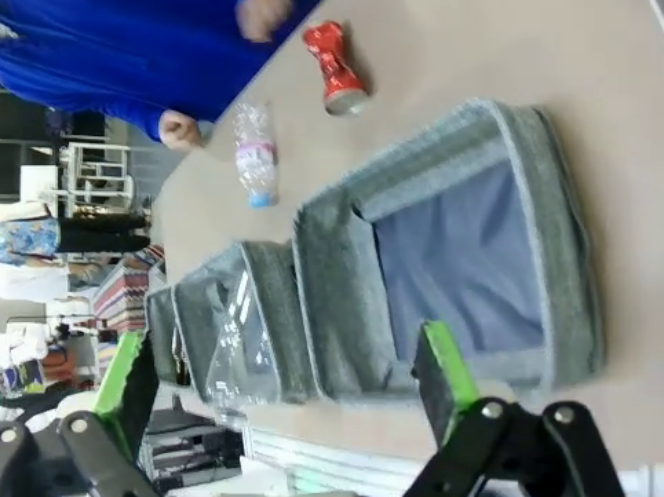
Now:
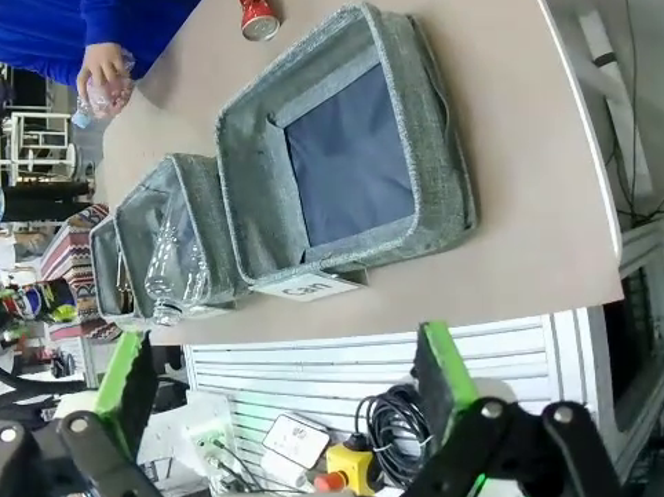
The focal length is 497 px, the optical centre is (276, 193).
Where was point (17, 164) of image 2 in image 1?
[73, 195]
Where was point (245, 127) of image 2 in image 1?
[327, 219]
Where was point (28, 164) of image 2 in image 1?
[85, 195]
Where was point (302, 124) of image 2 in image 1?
[395, 221]
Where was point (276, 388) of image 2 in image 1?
[340, 476]
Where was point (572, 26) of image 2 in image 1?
hidden
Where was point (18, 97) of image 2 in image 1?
[76, 126]
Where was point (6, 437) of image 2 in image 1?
on the gripper
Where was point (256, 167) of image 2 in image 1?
[339, 265]
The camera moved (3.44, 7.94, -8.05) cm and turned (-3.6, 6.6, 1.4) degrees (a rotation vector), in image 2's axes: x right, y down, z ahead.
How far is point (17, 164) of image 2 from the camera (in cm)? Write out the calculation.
Same point in image 1: (73, 195)
Lens distortion: too large to triangulate
Estimated depth ≈ 497.4 cm
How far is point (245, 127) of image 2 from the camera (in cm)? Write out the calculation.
Same point in image 1: (327, 219)
Lens distortion: small
With the camera's turn undone = (327, 219) rotated by (3.6, -6.6, -1.4) degrees = (270, 187)
Disparity in y = 187 − 127 = 60 px
Pixels from centre = 187 − 193 = -6 px
Depth = (focal length × move down − pixels from centre × move ahead) ÷ disparity = (497 × 7.94 − (-6) × (-8.05)) ÷ 60 = (3946.18 − 48.3) ÷ 60 = 3897.88 ÷ 60 = 65.0 cm
